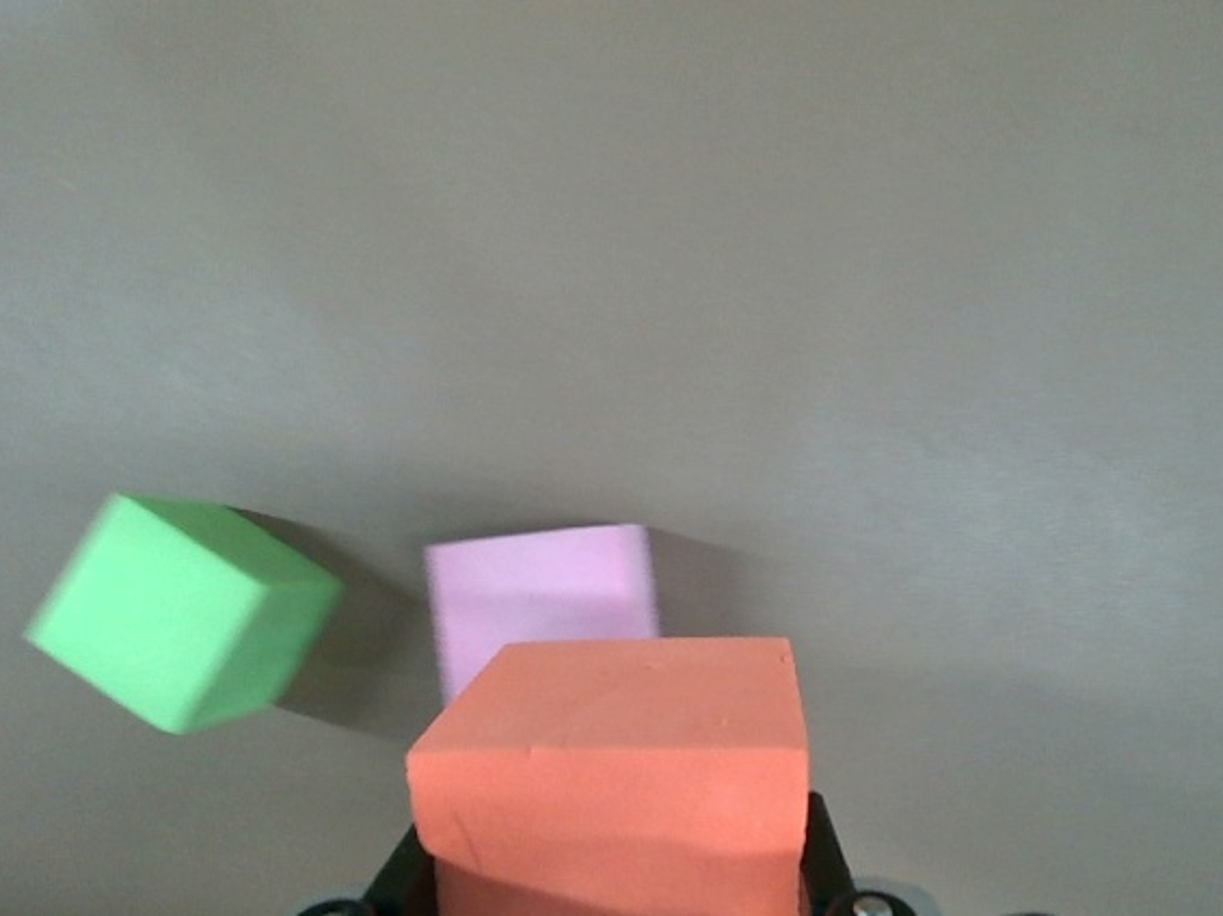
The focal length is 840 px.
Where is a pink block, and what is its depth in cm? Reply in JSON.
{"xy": [569, 584], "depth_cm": 26.3}
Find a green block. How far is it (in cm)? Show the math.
Location: (189, 614)
Opposite edges: (80, 547), (291, 679)
Size in the image = sqrt((291 - 80)^2 + (679 - 547)^2) = 249 px
Physical size: about 8.6 cm
Distance = focal length * physical size / size in the image = 840 * 8.6 / 249 = 29.0 cm
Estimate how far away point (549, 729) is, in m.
0.133
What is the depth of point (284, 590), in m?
0.288
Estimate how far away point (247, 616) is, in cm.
27.5
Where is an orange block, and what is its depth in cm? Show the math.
Location: (612, 789)
Opposite edges: (422, 838), (802, 838)
Size in the image = 802 - 422 = 380 px
Physical size: about 6.0 cm
Distance = focal length * physical size / size in the image = 840 * 6.0 / 380 = 13.3 cm
